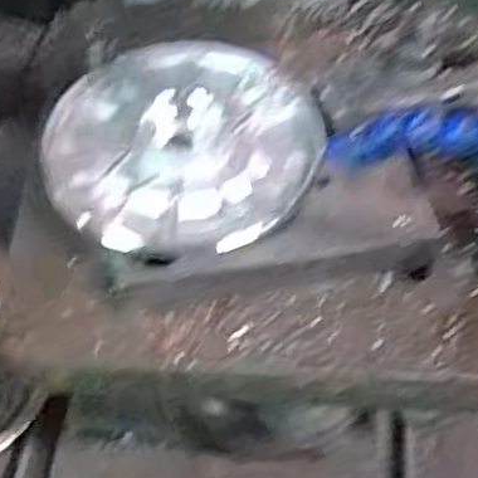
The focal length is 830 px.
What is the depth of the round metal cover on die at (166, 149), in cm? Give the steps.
Opposite edges: (39, 149), (325, 149)
Physical size ≈ 14.7 cm
Apparent size = 325 - 39 = 286 px
Distance from the camera = focal length · physical size / apparent size = 830 · 14.7 / 286 = 42.7 cm
